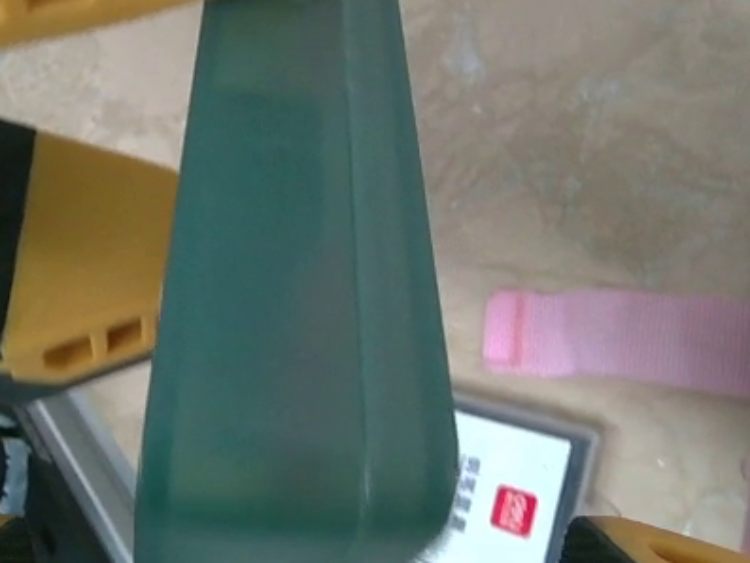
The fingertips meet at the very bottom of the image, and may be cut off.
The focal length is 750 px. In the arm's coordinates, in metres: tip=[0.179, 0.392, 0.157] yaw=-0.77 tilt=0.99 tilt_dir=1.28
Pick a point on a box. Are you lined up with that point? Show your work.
Box: pixel (280, 327)
Where the gripper would land, going straight down: (297, 551)
Gap right in the picture: about 0.017 m, after correcting for the viewing angle (in raw pixels, the point is left of the landing spot)
Gap up in the picture: about 0.020 m
Picture right, in the arm's axes = (cos(yaw), sin(yaw)) = (cos(-0.77), sin(-0.77)) = (0.718, -0.696)
Picture up, in the arm's axes = (-sin(yaw), cos(yaw)) = (0.696, 0.718)
Move = gap right * picture right + gap up * picture up = 0.017 * (0.718, -0.696) + 0.020 * (0.696, 0.718) = (0.026, 0.003) m
Goal = tip + move = (0.179, 0.392) + (0.026, 0.003) = (0.205, 0.395) m
Distance to move = sqrt(0.026^2 + 0.003^2) = 0.026 m
Lined up (within 0.02 m)? 0.026 >= 0.02, so no
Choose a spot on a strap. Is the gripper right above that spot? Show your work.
Strap: pixel (635, 339)
Where the gripper would land, going straight down: (297, 551)
Gap right in the picture: about 0.018 m
Gap up in the picture: about 0.059 m
Picture right, in the arm's axes = (cos(yaw), sin(yaw)) = (cos(-0.77), sin(-0.77)) = (0.718, -0.696)
Picture up, in the arm's axes = (-sin(yaw), cos(yaw)) = (0.696, 0.718)
Move = gap right * picture right + gap up * picture up = 0.018 * (0.718, -0.696) + 0.059 * (0.696, 0.718) = (0.054, 0.030) m
Goal = tip + move = (0.179, 0.392) + (0.054, 0.030) = (0.233, 0.422) m
Distance to move = sqrt(0.054^2 + 0.030^2) = 0.062 m
Lined up (within 0.02 m)? 0.062 >= 0.02, so no
